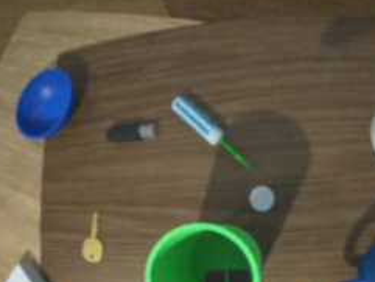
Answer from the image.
Seen from the camera, the key at (94,243) lies at a depth of 30.8cm.
The distance from the camera to point (289,71) is 31.0cm.
A straight line from point (53,8) to the cap at (262,198) would be 172.7cm long.
Of the pair the screwdriver at (203,125) and point (61,86), the one farther out is point (61,86).
